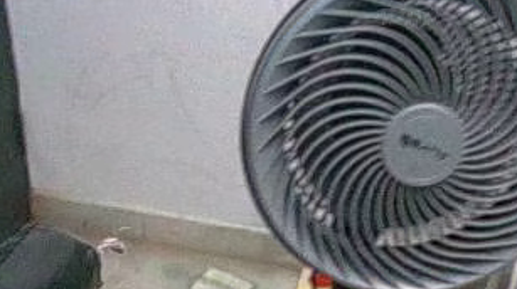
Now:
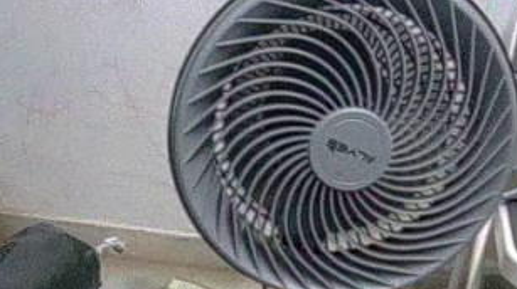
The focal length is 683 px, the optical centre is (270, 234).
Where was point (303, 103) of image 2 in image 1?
[376, 96]
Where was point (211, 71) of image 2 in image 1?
[288, 62]
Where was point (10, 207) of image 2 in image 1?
[52, 189]
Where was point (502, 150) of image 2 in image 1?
out of view
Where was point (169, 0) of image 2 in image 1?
out of view
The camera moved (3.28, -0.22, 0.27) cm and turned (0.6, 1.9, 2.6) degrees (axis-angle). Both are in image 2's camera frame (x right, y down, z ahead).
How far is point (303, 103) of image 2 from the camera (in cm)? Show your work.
Same point in image 1: (376, 96)
Lens distortion: small
With the camera's turn undone = (376, 96) rotated by (-0.6, -1.9, -2.6) degrees = (347, 100)
Shift in x = 347 - 303 = 44 px
Pixels from centre = 347 - 270 = 77 px
Depth = (focal length * move right - pixels from centre * move ahead) / shift = (683 * 3.28 - 77 * 0.27) / 44 = (2240.24 - 20.79) / 44 = 2219.45 / 44 = 50.4 cm
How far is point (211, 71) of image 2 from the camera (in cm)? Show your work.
Same point in image 1: (288, 62)
Lens distortion: small
With the camera's turn undone = (288, 62) rotated by (-0.6, -1.9, -2.6) degrees = (258, 69)
Shift in x = 258 - 211 = 47 px
Pixels from centre = 258 - 270 = -12 px
Depth = (focal length * move right - pixels from centre * move ahead) / shift = (683 * 3.28 - (-12) * 0.27) / 47 = (2240.24 - (-3.24)) / 47 = 2243.48 / 47 = 47.7 cm
